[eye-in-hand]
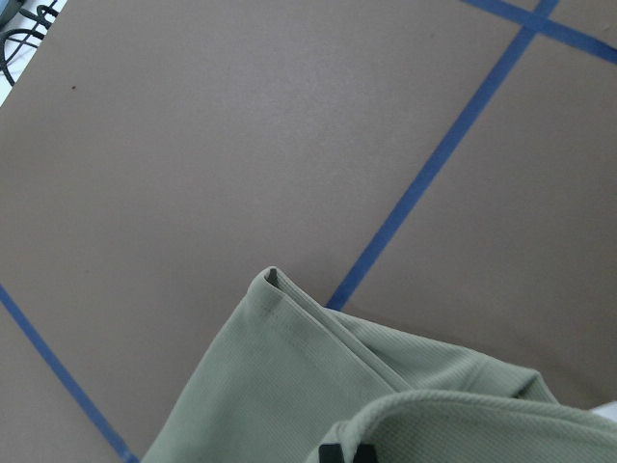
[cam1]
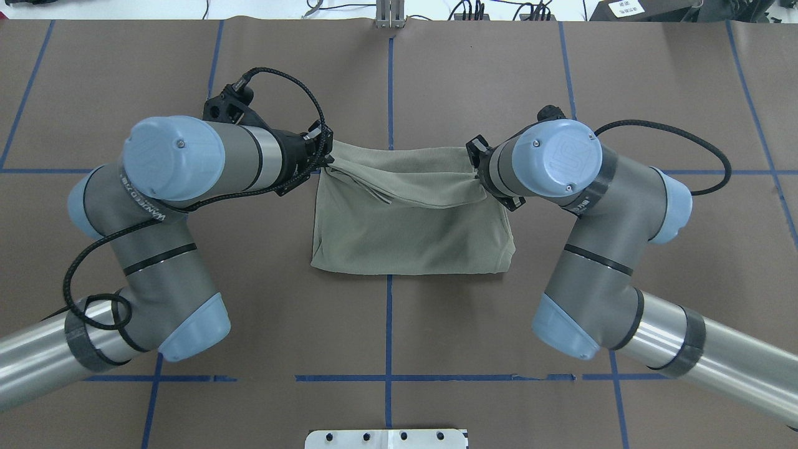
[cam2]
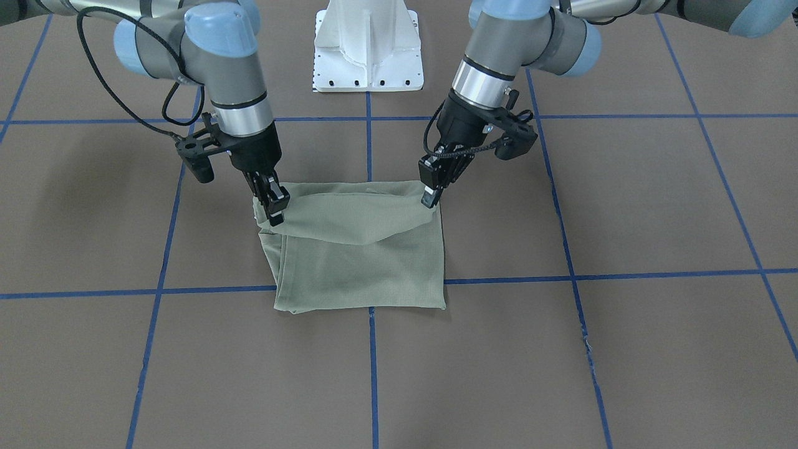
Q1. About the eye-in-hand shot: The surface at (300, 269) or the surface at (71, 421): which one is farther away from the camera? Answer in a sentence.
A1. The surface at (71, 421) is further.

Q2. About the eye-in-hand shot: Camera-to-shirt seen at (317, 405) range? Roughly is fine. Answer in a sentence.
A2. I'd estimate 10 in.

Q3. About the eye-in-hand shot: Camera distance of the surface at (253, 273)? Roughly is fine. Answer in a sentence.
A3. I'd say 12 in.

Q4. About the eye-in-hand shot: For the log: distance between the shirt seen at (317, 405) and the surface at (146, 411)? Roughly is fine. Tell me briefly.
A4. Just about 5 in.

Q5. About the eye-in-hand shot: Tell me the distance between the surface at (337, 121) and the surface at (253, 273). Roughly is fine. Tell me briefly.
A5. About 5 in.

